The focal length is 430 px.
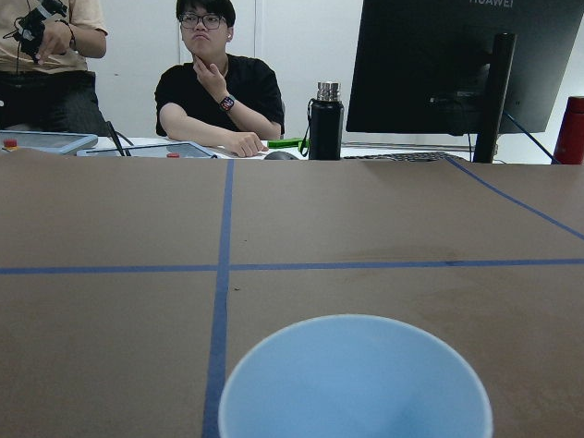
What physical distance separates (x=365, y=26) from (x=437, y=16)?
0.486 ft

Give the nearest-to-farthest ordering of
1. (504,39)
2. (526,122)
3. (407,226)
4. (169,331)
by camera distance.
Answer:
(169,331), (407,226), (504,39), (526,122)

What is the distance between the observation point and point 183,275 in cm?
36.5

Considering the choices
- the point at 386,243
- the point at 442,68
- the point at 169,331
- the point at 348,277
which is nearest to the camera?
the point at 169,331

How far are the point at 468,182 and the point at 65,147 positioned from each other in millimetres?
938

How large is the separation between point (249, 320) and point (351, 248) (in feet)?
0.512

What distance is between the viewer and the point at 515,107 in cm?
94.1

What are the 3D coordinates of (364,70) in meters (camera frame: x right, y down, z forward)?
(0.139, -0.285, 0.816)

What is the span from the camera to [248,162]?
2.372ft

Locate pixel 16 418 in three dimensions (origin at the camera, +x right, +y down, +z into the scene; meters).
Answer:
(-0.145, 0.105, 0.223)

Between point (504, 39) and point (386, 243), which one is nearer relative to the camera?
point (386, 243)

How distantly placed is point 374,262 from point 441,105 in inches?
23.80

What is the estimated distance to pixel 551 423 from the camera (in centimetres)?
23.5

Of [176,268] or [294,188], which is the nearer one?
[176,268]

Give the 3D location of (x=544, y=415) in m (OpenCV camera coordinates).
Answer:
(0.142, 0.111, 0.240)

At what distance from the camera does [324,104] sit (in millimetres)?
882

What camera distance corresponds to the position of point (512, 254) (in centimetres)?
43.4

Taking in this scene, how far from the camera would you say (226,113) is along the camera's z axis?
1.408m

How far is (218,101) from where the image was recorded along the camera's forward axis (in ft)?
4.571

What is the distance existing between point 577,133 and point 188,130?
999 mm

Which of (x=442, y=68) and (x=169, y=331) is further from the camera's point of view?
(x=442, y=68)

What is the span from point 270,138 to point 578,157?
903mm

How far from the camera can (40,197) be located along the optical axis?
52.7 cm
